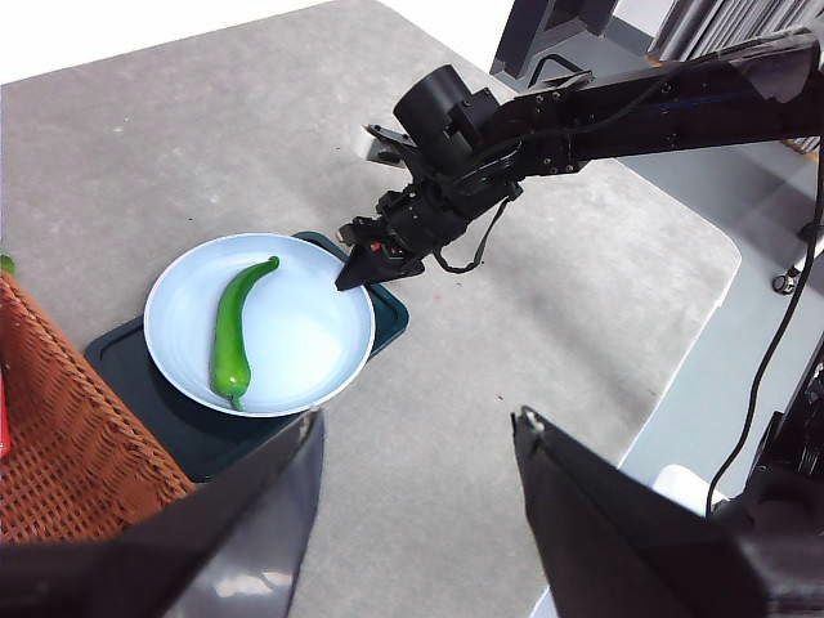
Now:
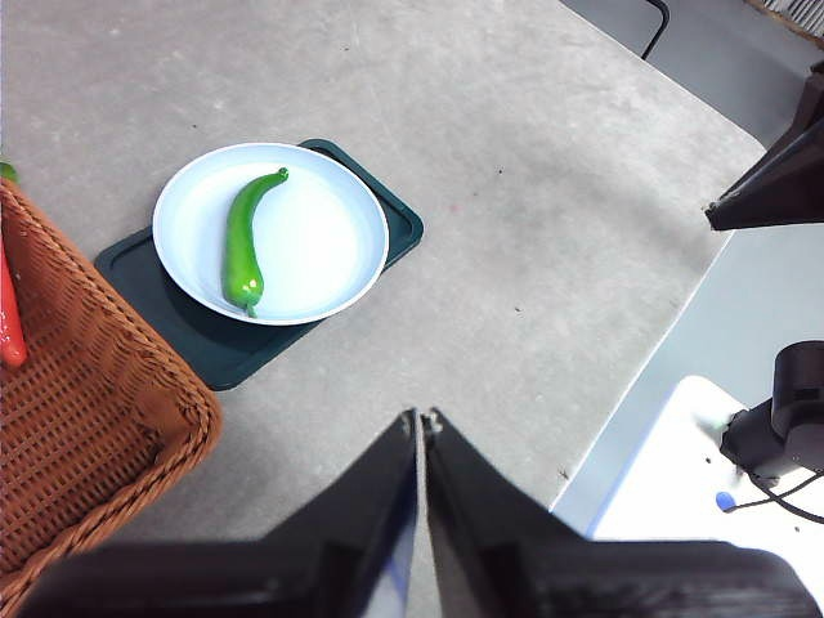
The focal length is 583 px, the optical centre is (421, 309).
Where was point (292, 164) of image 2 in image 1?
[283, 252]
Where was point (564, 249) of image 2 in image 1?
[545, 337]
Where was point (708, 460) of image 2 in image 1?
hidden
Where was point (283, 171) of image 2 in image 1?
[274, 260]
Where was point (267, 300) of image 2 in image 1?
[253, 391]
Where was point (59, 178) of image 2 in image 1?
[55, 268]
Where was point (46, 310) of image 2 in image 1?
[33, 401]
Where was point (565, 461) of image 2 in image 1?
hidden
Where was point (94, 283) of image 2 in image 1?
[84, 375]
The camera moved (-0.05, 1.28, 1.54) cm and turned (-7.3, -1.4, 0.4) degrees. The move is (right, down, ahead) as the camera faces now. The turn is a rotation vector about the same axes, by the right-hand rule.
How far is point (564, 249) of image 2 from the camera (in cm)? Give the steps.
Same point in image 1: (545, 337)
Lens distortion: small
With the camera's turn undone = (545, 337) rotated by (7.3, 1.4, -0.4) degrees = (560, 262)
Shift in y = 262 - 249 = 13 px
Pixels from centre = 262 - 309 = -47 px
Depth = (focal length · move down - pixels from centre · move ahead) / shift = (583 · 1.28 - (-47) · 1.54) / 13 = (746.24 - (-72.38)) / 13 = 818.62 / 13 = 63.0 cm
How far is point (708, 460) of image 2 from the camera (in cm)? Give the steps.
Same point in image 1: hidden, so can't triangulate
Depth ≈ 53.6 cm
